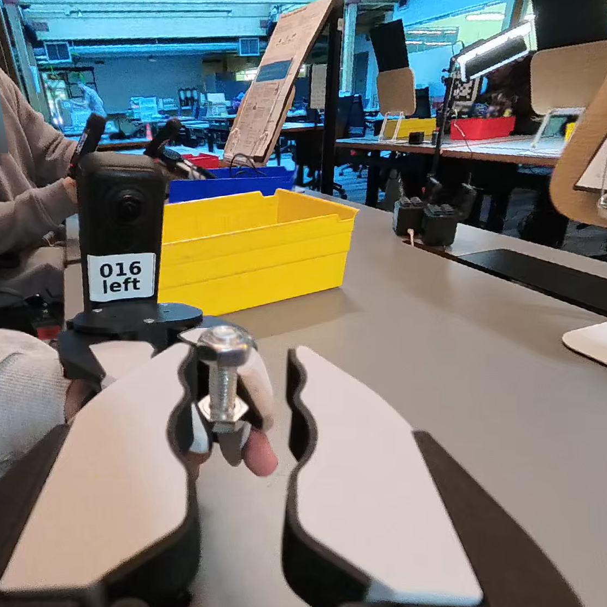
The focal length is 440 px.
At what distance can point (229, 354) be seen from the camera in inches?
5.57

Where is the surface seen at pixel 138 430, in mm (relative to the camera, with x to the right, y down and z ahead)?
(-35, 27, 86)

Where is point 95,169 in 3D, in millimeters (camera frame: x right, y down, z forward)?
(-106, -65, 221)

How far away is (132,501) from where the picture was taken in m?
0.069

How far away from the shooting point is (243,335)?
0.148 metres

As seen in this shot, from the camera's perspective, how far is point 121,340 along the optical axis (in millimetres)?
217

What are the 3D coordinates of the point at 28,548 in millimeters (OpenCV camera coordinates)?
(-43, 38, 58)

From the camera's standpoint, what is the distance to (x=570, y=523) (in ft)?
0.885

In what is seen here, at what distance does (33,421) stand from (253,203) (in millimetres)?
531

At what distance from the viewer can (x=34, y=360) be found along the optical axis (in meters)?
0.287

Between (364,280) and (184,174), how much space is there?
683mm

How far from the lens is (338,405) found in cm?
10.2

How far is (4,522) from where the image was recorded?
61 mm

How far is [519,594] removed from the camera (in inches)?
2.48
